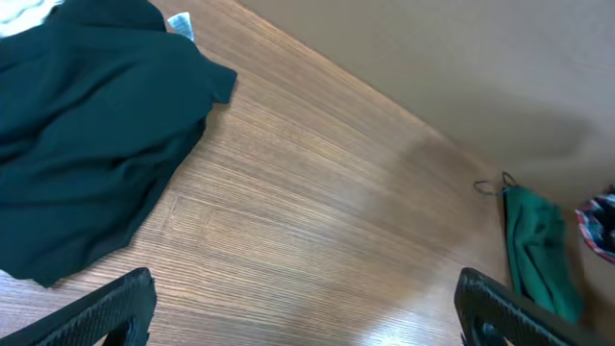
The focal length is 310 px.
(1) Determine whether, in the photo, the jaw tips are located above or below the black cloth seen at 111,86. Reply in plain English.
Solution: The jaw tips appear below the black cloth seen at 111,86 in the photo.
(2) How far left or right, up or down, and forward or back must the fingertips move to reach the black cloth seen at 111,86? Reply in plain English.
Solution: 16.2 cm left, 2.5 cm up and 19.0 cm forward in the hand's frame.
